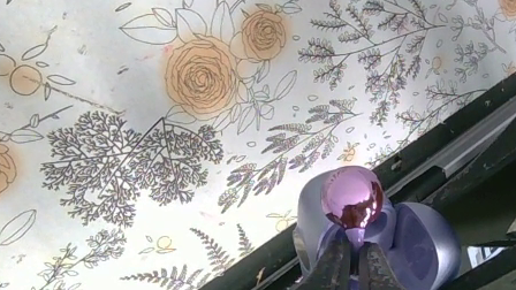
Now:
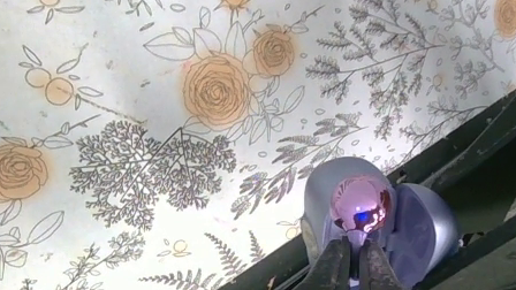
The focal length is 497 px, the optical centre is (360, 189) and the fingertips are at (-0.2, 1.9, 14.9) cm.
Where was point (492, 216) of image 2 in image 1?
[494, 228]
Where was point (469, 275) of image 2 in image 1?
out of view
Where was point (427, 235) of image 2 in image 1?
[429, 257]
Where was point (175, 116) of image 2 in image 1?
[157, 105]
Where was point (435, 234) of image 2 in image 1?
[437, 258]
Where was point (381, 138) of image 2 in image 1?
[377, 124]
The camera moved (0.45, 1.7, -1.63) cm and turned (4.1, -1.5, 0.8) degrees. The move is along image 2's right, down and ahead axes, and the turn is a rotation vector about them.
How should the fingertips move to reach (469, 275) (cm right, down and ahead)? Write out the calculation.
In image 1: out of view, so can't triangulate
Estimated depth ~ 16.4 cm
Right of the camera = (x - centre x) * depth / focal length = (469 - 360) * 16.4 / 497 = 3.6 cm
Down from the camera = (y - centre y) * depth / focal length = (275 - 189) * 16.4 / 497 = 2.8 cm
From the fingertips = (right, down, depth) - fingertips = (3.6, 2.8, 16.4) - (-0.2, 1.9, 14.9) = (3.8, 0.9, 1.5) cm
Between the fingers? maybe
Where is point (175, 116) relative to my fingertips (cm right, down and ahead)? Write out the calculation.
In image 1: (157, 105)
Lens distortion: small
With the camera's turn undone = (157, 105) rotated by (-4.1, 1.5, -0.8) degrees = (173, 145)
Parallax in y = 145 - 116 = 29 px
Pixels from centre = 145 - 189 = -44 px
Depth = (focal length * move down - pixels from centre * move ahead) / parallax = (497 * 1.7 - (-44) * (-1.63)) / 29 = (844.9 - 71.72) / 29 = 773.18 / 29 = 26.7 cm
Right of the camera = (x - centre x) * depth / focal length = (175 - 360) * 26.7 / 497 = -9.9 cm
Down from the camera = (y - centre y) * depth / focal length = (116 - 189) * 26.7 / 497 = -3.9 cm
From the fingertips = (right, down, depth) - fingertips = (-9.9, -3.9, 26.7) - (-0.2, 1.9, 14.9) = (-9.7, -5.8, 11.8) cm
Between the fingers? no
